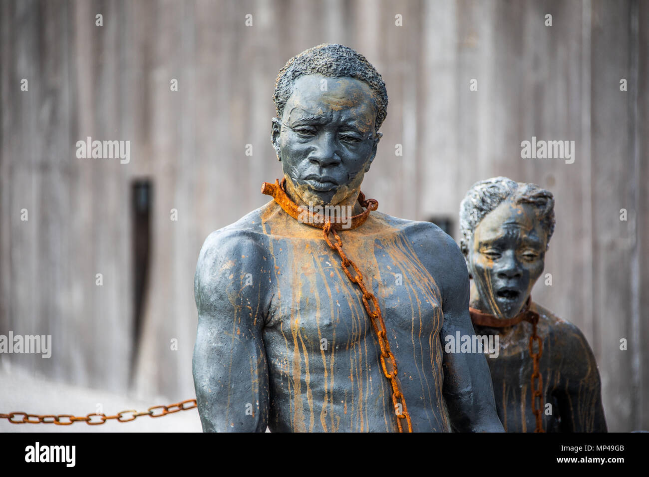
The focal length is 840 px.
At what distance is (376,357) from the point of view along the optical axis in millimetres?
2672

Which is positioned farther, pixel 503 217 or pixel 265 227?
pixel 503 217

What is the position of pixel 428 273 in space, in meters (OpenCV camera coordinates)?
(0.36, 0.12, 2.89)

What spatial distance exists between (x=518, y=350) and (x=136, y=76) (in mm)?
3949

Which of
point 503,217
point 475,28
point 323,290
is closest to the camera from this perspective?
point 323,290

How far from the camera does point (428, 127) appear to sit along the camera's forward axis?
6.23 meters

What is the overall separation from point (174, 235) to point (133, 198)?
45 cm

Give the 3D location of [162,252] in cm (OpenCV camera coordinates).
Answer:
(-125, 11, 647)

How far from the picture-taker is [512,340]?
387cm

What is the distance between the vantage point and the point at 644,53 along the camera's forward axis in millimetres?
6184

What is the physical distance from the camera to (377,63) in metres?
6.20

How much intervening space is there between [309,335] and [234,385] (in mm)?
272

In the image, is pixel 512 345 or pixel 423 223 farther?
pixel 512 345

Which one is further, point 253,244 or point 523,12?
point 523,12

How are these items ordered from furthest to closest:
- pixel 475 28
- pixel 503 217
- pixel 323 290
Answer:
pixel 475 28
pixel 503 217
pixel 323 290

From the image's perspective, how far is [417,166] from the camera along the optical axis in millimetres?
6258

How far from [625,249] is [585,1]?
1850mm

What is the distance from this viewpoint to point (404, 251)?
9.53ft

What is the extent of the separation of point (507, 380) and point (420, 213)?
8.41 ft

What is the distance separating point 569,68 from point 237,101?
2474 mm

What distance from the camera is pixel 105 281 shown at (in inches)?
259

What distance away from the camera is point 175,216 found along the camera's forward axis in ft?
21.0

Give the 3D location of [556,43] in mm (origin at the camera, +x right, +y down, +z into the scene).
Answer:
(1714, -1444, 6227)
